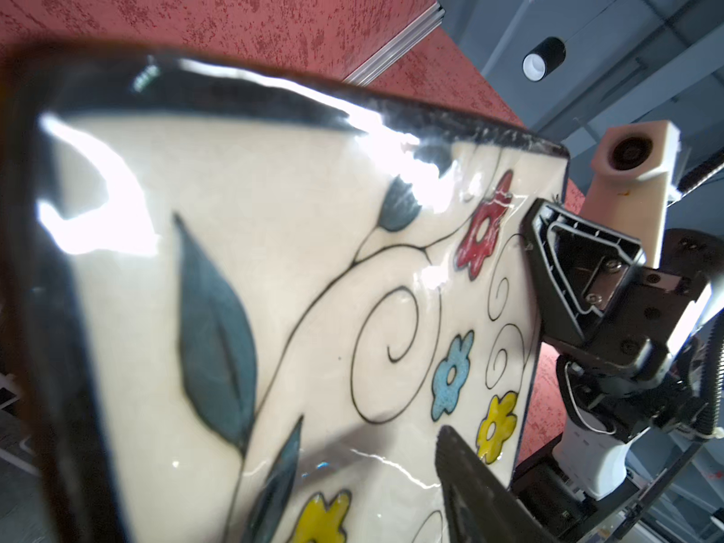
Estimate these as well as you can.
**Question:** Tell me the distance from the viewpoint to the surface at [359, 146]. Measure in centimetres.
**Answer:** 5.8 centimetres

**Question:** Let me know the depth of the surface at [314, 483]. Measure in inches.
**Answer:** 3.0 inches

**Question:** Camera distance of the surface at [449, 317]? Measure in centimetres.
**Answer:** 11.7 centimetres

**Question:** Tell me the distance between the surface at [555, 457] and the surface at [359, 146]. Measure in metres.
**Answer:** 0.496 metres

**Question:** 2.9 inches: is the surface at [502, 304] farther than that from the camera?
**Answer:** yes

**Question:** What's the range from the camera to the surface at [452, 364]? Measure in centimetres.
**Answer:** 12.8 centimetres

